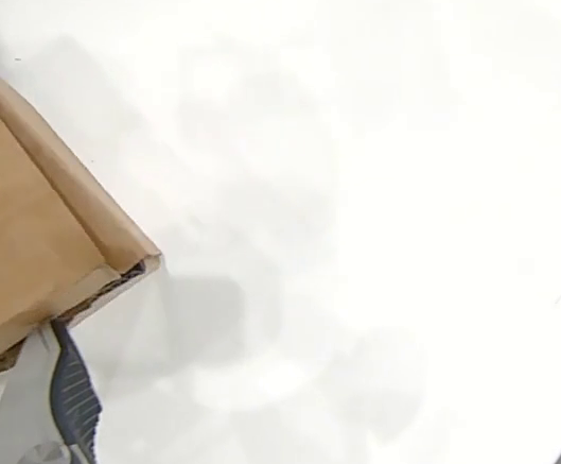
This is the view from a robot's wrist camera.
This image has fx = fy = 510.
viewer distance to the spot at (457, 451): 23.2 centimetres.
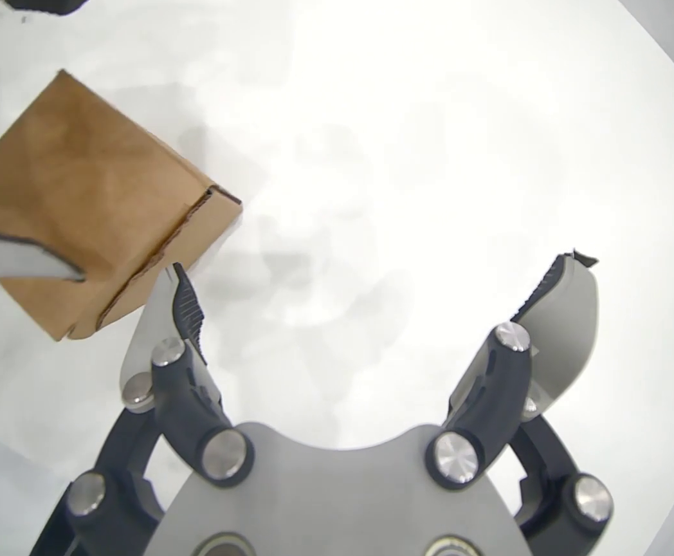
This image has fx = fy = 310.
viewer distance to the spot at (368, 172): 22.5 centimetres.
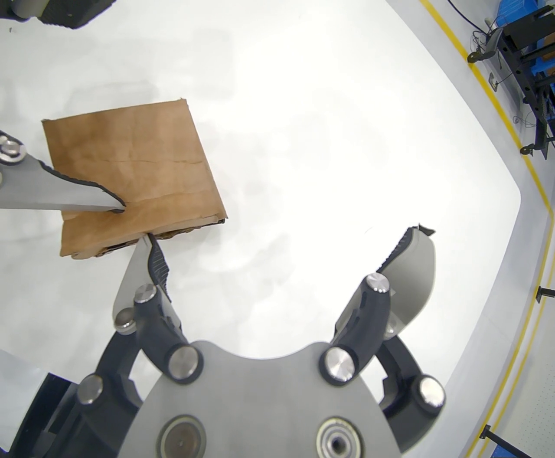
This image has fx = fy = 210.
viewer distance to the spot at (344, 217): 26.3 centimetres.
